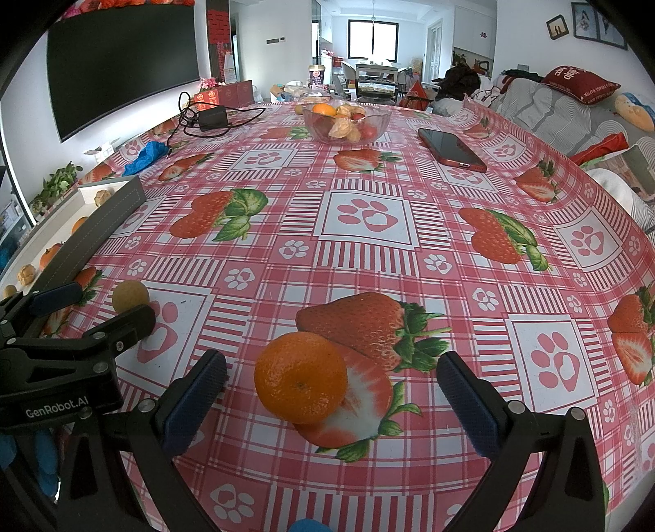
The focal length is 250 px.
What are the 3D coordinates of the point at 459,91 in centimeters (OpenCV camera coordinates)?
(133.9, -193.3, 181.1)

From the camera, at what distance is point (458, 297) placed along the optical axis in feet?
0.458

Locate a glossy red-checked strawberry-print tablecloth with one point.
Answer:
(368, 254)

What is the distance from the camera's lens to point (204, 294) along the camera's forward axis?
0.463 ft

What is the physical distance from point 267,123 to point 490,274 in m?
0.460

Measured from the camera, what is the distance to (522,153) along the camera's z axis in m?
0.285

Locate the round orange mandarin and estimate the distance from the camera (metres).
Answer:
(301,376), 0.084 metres

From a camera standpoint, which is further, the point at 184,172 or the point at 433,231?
the point at 184,172

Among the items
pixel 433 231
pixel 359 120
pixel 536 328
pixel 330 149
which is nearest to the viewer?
pixel 536 328

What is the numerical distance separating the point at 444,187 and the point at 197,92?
3.246 m

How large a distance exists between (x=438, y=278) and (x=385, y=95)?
0.903m

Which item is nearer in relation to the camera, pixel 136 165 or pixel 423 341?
pixel 423 341

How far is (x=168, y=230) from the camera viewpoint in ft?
0.617

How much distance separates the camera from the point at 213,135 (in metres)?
0.379

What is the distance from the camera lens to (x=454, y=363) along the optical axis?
0.089 m

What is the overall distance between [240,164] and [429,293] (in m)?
0.263

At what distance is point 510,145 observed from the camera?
1.028 feet

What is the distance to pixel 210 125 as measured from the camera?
434 millimetres

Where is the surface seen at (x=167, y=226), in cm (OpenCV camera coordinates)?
(-14.7, -4.8, 19.1)
